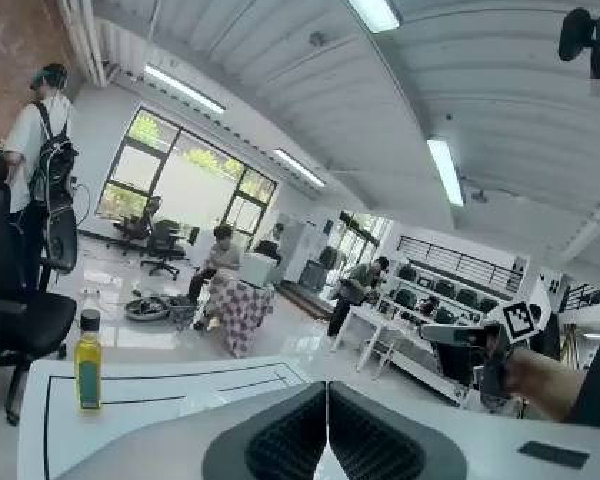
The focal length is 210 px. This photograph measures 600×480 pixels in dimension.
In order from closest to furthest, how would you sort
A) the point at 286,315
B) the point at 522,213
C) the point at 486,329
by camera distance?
the point at 486,329
the point at 522,213
the point at 286,315

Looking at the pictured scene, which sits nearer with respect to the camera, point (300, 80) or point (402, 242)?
point (300, 80)

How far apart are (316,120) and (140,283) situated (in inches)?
132.93

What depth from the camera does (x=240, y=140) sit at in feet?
16.082

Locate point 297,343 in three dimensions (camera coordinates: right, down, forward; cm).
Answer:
(-5.9, 155.0, 300.5)

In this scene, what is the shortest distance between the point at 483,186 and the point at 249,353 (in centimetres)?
373.1

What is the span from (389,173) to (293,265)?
139.86 inches

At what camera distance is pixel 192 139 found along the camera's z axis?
4568mm

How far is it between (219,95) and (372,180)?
3.110 metres

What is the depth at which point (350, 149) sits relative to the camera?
11.087 feet

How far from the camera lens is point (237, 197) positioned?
551.1 centimetres

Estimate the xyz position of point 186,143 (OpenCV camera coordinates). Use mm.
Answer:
(-2506, -2172, 4529)

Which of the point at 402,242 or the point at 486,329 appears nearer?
the point at 486,329

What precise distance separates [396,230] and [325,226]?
6.620 ft

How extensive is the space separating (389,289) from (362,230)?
2.137 meters

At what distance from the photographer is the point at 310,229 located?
19.909 feet

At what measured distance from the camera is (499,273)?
564.0cm

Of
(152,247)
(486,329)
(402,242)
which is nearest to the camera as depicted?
(486,329)

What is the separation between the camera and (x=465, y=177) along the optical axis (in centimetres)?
248.2

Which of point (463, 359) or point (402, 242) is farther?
point (402, 242)

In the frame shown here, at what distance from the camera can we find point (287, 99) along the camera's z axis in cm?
278.5

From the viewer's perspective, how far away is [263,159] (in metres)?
5.341

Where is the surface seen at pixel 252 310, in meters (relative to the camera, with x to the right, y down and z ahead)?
(-0.480, 0.679, 2.028)
